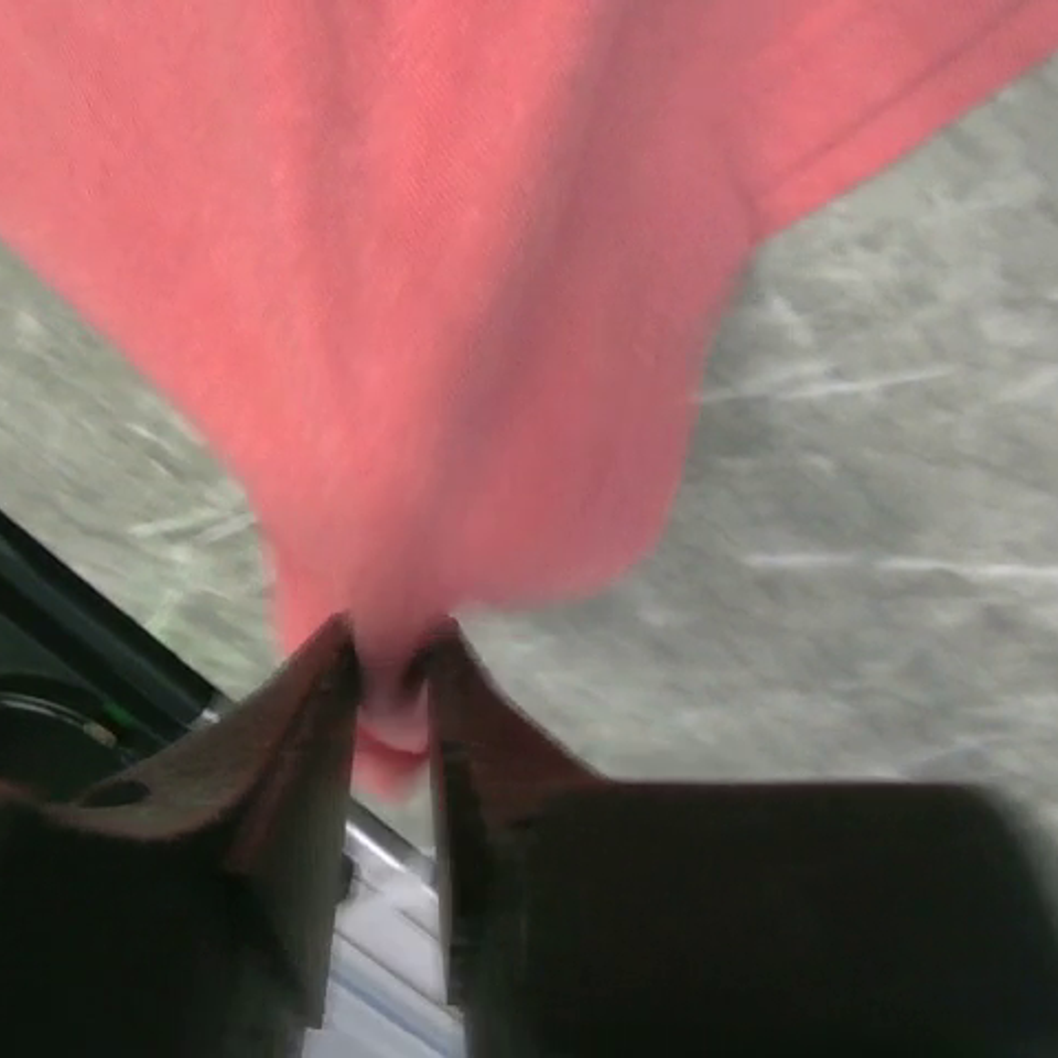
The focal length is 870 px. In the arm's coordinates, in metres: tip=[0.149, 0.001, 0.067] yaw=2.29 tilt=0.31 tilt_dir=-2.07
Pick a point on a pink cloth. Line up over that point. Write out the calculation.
Pink cloth: at (419, 243)
Where the gripper would land: (411, 540)
Offset right in the image ≈ 0.001 m
Offset up in the image ≈ 0.054 m
Image right, in the arm's axes = (cos(yaw), sin(yaw)) = (cos(2.29), sin(2.29)) = (-0.659, 0.752)
Image up, in the arm's axes = (-sin(yaw), cos(yaw)) = (-0.752, -0.659)
Move = offset right * image right + offset up * image up = 0.001 * (-0.659, 0.752) + 0.054 * (-0.752, -0.659) = (-0.041, -0.035) m
New position = tip + move = (0.149, 0.001) + (-0.041, -0.035) = (0.108, -0.034) m
Distance to move = sqrt((-0.041)^2 + (-0.035)^2) = 0.054 m
Lined up to begin with (within 0.02 m)? 0.054 >= 0.02, so no
